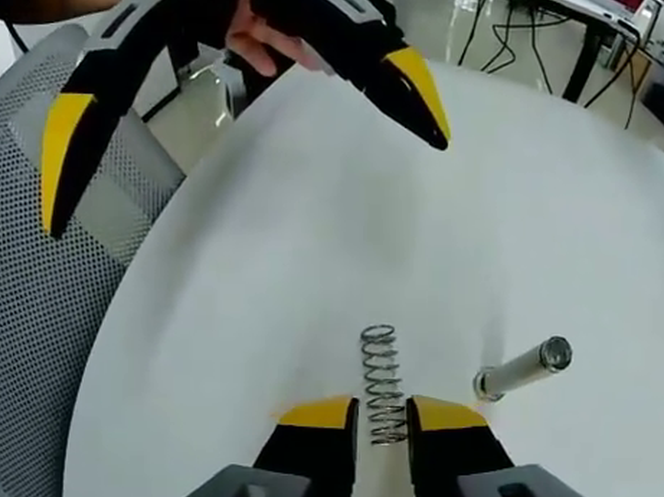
Input: Please report the distance between the lens and the spring. Use meters. A rough figure will do.
Output: 0.12 metres
